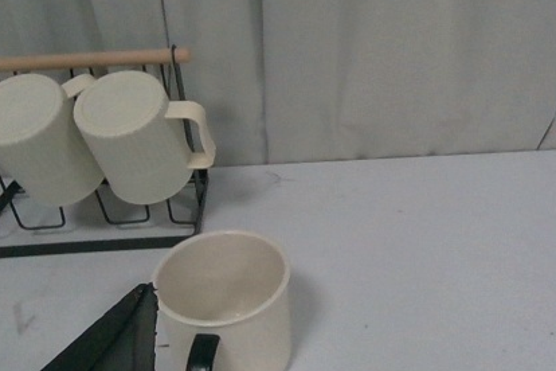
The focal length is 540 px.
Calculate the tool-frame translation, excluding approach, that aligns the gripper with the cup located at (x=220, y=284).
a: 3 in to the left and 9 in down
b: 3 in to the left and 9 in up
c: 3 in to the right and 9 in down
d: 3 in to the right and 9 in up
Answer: a
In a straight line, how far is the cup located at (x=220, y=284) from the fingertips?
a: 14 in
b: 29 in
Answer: a
